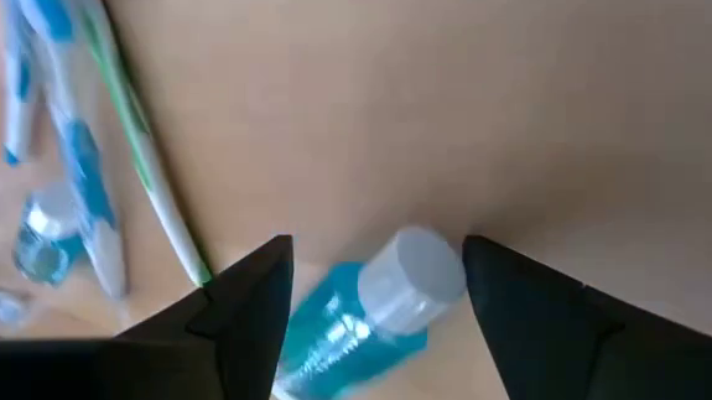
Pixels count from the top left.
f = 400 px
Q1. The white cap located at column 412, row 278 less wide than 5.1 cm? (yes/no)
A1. Yes

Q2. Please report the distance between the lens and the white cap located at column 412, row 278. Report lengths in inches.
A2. Roughly 3.8 in.

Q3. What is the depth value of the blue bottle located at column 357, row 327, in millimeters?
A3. Maybe 108 mm.

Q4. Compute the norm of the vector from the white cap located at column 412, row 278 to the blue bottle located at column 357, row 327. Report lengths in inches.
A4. About 1.0 in, straight-line.

